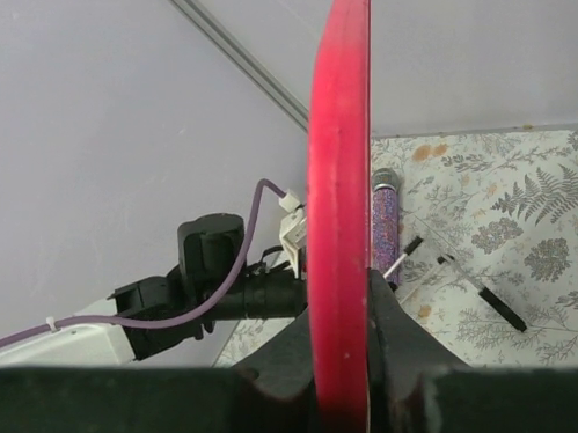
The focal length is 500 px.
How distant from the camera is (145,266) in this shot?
3.190ft

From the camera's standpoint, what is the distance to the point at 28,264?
0.868 meters

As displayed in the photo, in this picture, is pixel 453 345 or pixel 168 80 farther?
pixel 168 80

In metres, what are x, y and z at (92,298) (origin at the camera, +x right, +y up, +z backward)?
(-0.339, -0.143, -0.927)

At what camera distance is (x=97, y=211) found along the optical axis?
3.013 feet

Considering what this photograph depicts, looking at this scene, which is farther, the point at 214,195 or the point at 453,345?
the point at 214,195

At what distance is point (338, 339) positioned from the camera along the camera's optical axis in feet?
0.213

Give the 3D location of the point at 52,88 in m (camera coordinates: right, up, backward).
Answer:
(-0.376, 0.207, -0.864)

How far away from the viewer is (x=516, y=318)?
561 millimetres

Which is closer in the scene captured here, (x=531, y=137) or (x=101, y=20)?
(x=531, y=137)

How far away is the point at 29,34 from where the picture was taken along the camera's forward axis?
0.840m

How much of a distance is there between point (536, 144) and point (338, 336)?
736 millimetres

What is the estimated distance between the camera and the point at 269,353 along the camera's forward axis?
0.086 metres

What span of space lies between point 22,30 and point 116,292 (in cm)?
50.8

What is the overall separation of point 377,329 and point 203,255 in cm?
46.1

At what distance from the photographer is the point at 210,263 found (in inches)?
21.58

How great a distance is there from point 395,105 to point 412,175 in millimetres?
134

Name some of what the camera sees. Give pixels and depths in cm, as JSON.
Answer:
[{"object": "whiteboard", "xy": [339, 141], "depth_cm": 6.1}]
